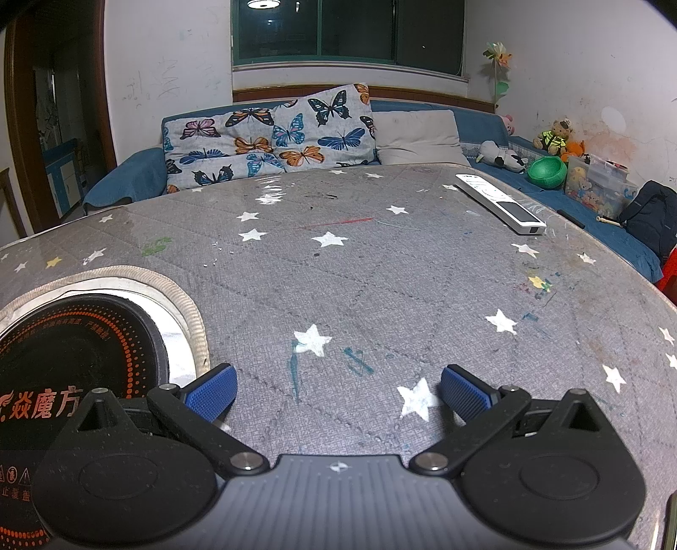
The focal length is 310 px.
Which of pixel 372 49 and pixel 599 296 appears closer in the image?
pixel 599 296

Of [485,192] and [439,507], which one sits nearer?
[439,507]

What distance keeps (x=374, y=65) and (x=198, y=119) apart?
1.592 m

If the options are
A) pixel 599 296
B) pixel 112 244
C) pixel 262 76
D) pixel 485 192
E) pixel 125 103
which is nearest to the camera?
pixel 599 296

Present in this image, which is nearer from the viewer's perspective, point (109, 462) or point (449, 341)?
point (109, 462)

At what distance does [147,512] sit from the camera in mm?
35

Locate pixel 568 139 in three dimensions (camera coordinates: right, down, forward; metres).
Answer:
(1.557, -1.043, 1.507)

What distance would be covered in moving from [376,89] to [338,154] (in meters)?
0.806

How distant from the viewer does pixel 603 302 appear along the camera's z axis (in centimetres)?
20.7

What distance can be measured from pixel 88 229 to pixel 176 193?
138 mm

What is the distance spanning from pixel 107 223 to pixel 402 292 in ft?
1.229

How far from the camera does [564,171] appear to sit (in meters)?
1.379

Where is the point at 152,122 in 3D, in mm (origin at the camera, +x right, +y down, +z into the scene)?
(-1104, -1017, 1420)

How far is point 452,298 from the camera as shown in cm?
20.9

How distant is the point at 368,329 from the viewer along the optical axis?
18.6 centimetres

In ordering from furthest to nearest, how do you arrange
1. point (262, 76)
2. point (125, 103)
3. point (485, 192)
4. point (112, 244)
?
point (262, 76) → point (125, 103) → point (485, 192) → point (112, 244)

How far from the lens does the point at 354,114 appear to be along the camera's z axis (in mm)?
1536

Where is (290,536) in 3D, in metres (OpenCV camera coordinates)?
(-0.007, 0.037, 0.037)

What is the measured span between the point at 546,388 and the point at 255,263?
0.221 metres

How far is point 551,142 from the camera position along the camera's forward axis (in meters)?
1.559

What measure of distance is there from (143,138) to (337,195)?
1799mm

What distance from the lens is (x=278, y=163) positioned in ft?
4.811

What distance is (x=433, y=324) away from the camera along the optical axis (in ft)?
0.620
